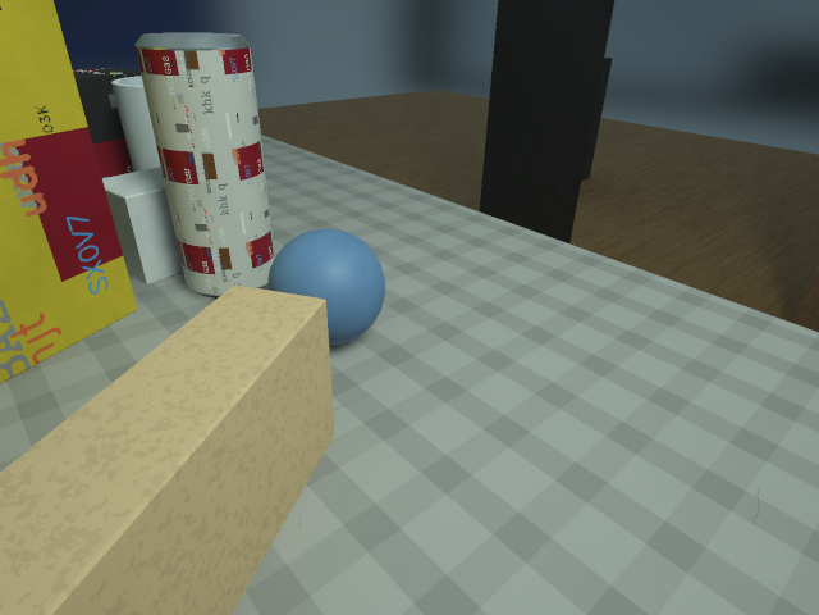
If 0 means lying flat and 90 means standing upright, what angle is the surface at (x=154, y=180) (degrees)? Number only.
0
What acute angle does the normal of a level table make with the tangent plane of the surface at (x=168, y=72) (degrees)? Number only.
0
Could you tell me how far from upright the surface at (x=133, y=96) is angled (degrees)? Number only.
0
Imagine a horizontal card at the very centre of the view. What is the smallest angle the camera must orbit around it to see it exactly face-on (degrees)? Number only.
60
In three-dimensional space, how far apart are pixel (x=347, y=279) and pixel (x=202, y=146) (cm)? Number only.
10.2
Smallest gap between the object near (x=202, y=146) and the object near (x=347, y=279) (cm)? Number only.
3.6
